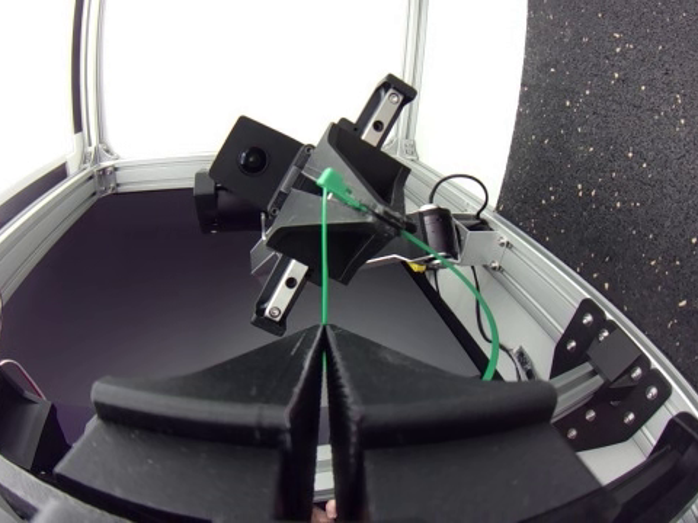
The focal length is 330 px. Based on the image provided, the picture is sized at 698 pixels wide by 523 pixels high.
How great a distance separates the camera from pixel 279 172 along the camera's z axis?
0.19 m

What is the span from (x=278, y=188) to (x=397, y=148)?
0.64 metres

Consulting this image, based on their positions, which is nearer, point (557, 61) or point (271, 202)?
point (271, 202)

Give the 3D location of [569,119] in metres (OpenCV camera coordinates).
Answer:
(0.279, -0.171, 0.318)

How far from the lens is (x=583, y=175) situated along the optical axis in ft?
1.03

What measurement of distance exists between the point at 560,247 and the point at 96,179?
874 millimetres

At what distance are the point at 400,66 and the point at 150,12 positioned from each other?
606 millimetres

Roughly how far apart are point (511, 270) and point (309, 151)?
36.6cm

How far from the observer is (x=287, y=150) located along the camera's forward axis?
185mm

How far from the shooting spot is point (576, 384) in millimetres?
228

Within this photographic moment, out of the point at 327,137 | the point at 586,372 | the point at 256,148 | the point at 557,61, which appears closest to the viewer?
the point at 327,137

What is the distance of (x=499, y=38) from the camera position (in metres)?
0.41

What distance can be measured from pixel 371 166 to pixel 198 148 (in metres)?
0.66

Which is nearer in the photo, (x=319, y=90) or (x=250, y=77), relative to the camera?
(x=250, y=77)

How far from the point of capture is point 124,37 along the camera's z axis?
1.559ft

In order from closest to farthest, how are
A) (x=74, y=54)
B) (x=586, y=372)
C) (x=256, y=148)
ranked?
1. (x=256, y=148)
2. (x=586, y=372)
3. (x=74, y=54)

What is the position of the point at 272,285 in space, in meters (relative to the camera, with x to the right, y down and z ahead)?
(-0.044, 0.014, 0.187)

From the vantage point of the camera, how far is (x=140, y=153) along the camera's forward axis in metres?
0.63

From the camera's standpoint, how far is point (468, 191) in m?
0.57

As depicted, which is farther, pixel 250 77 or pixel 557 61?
pixel 250 77

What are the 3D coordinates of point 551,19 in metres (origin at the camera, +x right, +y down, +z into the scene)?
(0.279, -0.314, 0.288)

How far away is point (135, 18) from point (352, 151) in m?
0.73

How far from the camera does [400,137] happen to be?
0.75 meters
